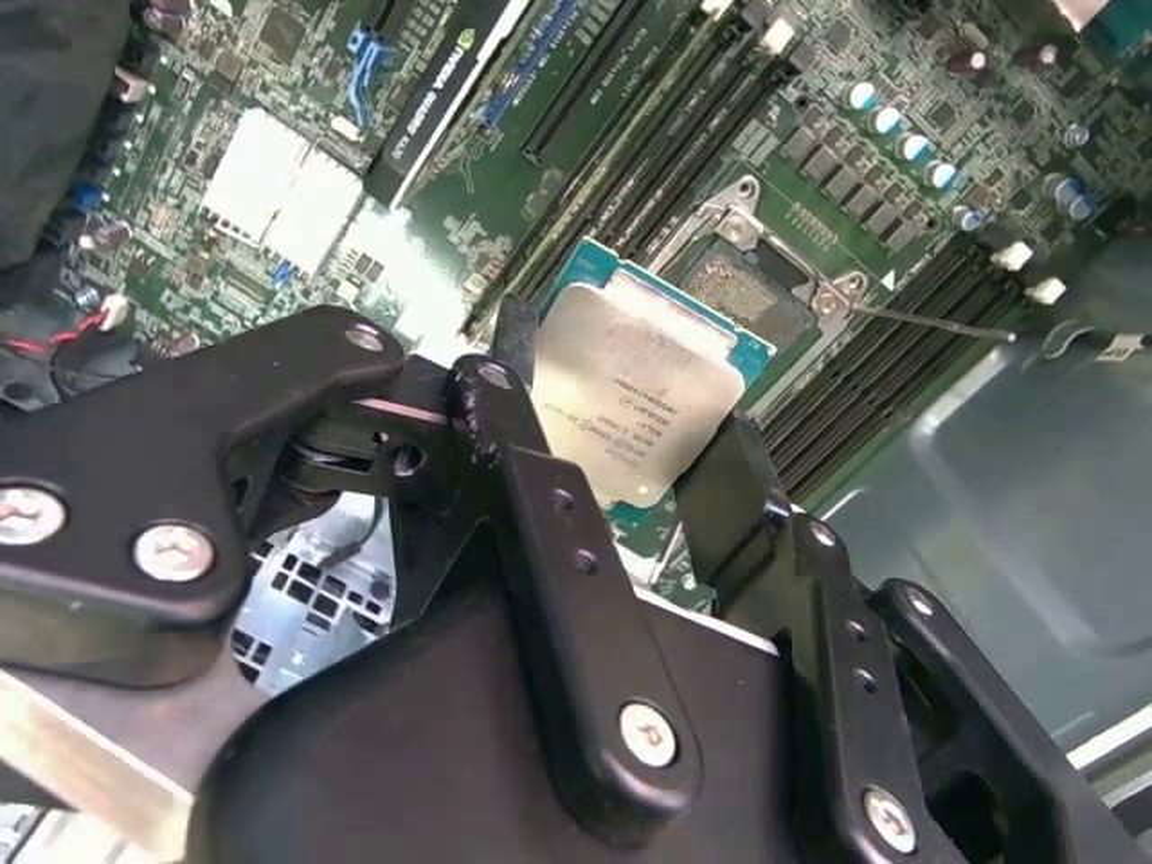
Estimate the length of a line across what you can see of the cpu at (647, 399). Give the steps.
True size ≈ 4.1 cm
Edges: (537, 334), (710, 437)
Size in pixels = √((710 − 537)² + (437 − 334)²) = 201 px
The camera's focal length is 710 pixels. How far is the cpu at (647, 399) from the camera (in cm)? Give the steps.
Distance from the camera = focal length × true size / size in pixels = 710 × 4.1 / 201 = 14.5 cm
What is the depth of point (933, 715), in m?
0.102
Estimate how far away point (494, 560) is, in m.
0.084
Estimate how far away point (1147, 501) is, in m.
0.203
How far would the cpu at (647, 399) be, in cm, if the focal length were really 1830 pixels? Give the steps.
Distance from the camera = focal length × true size / size in pixels = 1830 × 4.1 / 201 = 37.3 cm
